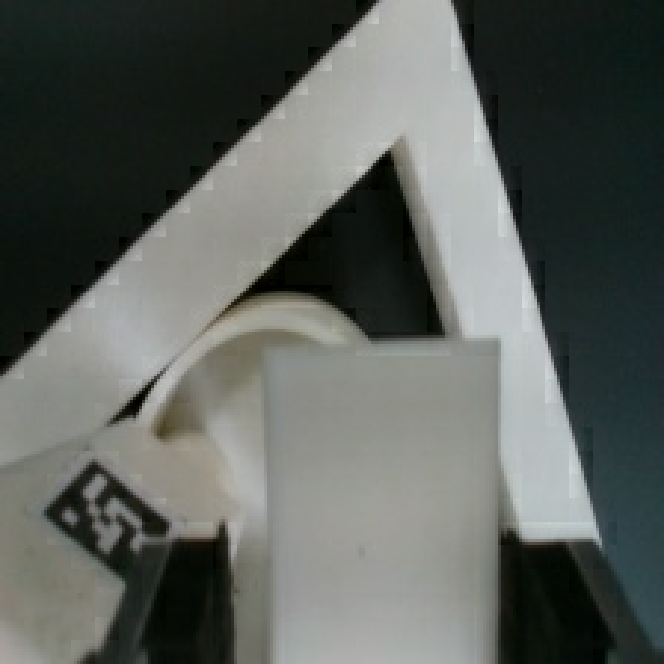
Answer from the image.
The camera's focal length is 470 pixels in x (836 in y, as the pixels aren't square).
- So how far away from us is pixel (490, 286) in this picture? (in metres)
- Approximately 0.131 metres.
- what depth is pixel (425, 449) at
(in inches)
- Maybe 2.6 inches.
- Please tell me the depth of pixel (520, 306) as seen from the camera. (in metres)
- About 0.131 metres from the camera.
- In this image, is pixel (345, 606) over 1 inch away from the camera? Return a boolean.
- true
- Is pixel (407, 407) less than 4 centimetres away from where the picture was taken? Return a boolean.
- false
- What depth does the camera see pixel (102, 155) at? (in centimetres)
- Roughly 15.3 centimetres.
